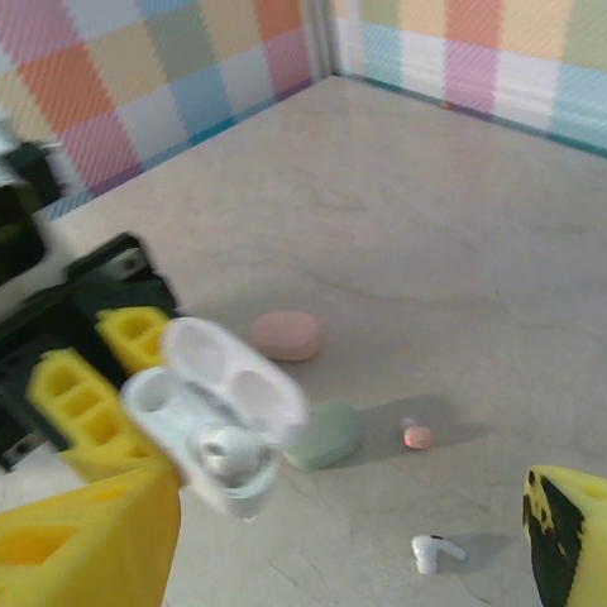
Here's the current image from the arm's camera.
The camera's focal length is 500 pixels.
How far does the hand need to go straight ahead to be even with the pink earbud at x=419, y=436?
21.0 centimetres
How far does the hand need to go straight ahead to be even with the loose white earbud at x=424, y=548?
14.0 centimetres
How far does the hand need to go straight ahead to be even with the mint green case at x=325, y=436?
20.6 centimetres
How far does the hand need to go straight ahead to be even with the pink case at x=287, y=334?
30.2 centimetres
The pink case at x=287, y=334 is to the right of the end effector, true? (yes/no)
no
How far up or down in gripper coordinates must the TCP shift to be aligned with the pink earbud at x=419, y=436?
16.9 centimetres down
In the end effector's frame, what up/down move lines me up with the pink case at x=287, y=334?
13.7 centimetres down
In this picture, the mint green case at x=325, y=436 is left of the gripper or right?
left
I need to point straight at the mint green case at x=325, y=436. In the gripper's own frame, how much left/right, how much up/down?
1.5 centimetres left, then 16.6 centimetres down
